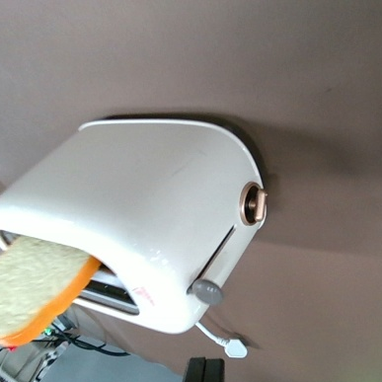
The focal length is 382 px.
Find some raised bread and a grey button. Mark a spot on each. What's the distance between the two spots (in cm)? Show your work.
Raised bread: at (22, 291), depth: about 30.3 cm
Grey button: at (206, 290), depth: about 27.3 cm
Gap across the image: about 15.0 cm
Depth gap = 30.3 - 27.3 = 3.0 cm
Distance = sqrt(gap across the image^2 + depth gap^2) = sqrt(15.0^2 + 3.0^2) = 15.3 cm
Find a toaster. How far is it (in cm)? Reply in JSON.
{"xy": [130, 198], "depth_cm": 28.1}
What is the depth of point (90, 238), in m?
0.272
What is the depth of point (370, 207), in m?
0.339
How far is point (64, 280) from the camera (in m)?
0.298
